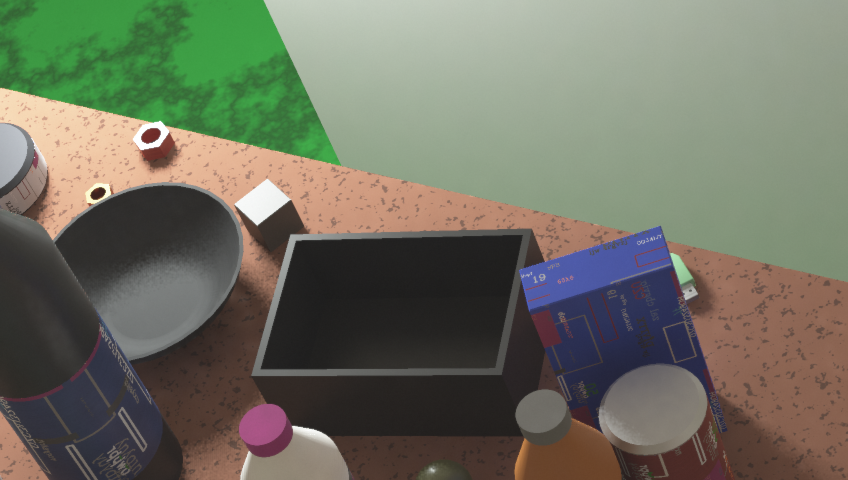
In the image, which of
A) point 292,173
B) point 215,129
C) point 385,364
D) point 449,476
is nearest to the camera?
point 449,476

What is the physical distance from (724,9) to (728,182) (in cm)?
23.9

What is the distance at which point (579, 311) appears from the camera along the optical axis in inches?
58.64

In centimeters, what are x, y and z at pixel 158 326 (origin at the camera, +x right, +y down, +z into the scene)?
(-19.2, 6.2, 179.2)

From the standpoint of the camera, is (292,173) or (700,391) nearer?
(700,391)

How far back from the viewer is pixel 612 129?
7.286ft

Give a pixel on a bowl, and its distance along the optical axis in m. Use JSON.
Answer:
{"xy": [155, 263], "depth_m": 1.832}

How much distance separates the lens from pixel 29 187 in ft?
6.226

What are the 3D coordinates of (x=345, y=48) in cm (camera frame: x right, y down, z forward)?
(-7.3, -17.9, 232.4)

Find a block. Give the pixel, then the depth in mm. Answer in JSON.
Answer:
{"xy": [269, 215], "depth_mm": 1791}

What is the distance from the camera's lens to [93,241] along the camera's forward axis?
6.024ft

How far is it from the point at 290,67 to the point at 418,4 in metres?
1.019

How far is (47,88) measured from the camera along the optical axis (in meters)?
3.319

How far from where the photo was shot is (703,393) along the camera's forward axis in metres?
1.479

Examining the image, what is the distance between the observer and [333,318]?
1752 mm

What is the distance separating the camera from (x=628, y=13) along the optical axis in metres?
2.072

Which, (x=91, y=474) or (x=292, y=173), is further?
(x=292, y=173)

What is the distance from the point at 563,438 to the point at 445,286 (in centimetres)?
32.0
